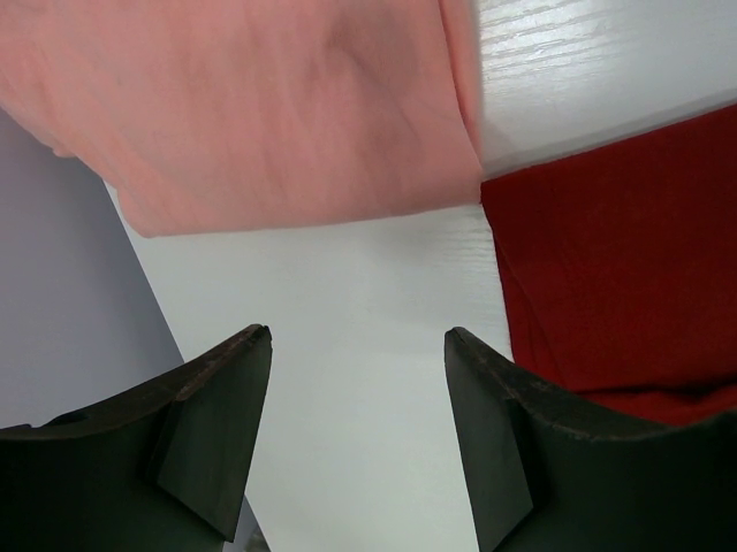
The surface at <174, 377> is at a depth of 10 cm.
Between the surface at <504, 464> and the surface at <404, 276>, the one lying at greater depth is the surface at <404, 276>.
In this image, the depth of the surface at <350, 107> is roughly 15 cm.
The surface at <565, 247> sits 16 cm from the camera.
